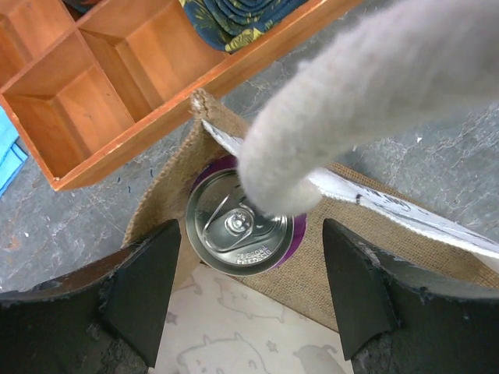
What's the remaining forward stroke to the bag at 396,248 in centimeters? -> about 3.6 cm
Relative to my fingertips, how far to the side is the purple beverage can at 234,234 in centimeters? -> left 0.7 cm
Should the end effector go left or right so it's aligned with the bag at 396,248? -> right
